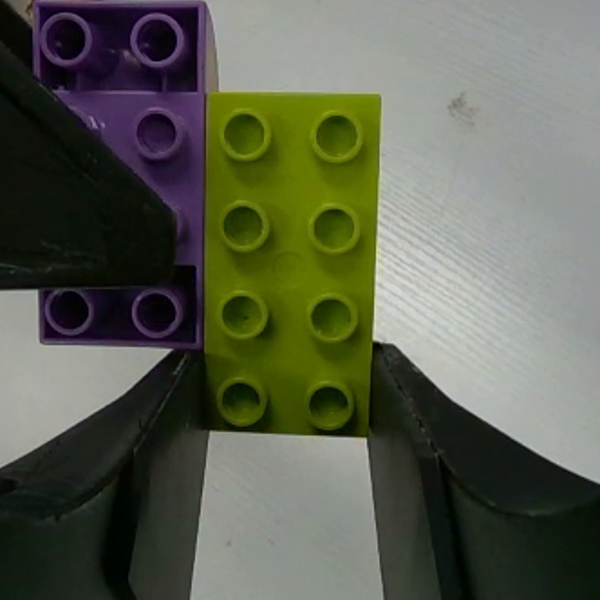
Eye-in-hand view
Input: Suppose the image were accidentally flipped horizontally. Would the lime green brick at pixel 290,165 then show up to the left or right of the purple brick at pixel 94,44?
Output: left
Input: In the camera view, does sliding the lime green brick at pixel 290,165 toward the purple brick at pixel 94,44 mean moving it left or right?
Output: left
